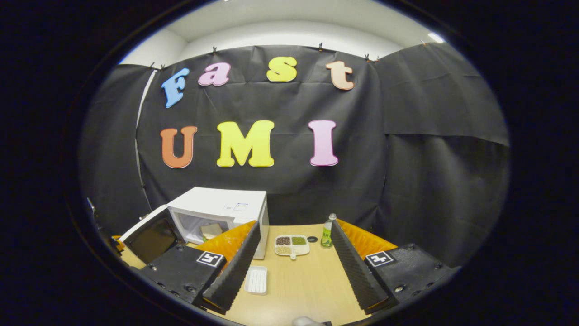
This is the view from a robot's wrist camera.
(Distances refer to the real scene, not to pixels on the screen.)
the spot at (239,123) distance from the spot at (240,220): 621 mm.
depth to the spot at (239,123): 785 mm.
range to the spot at (354,79): 782 mm.
depth gap the spot at (338,189) vs the spot at (240,220): 437 mm.
camera depth of the spot at (292,80): 775 mm.
estimated 3D distance, the spot at (354,79) to the spot at (318,243): 1195 mm.
depth at the spot at (325,265): 466 mm.
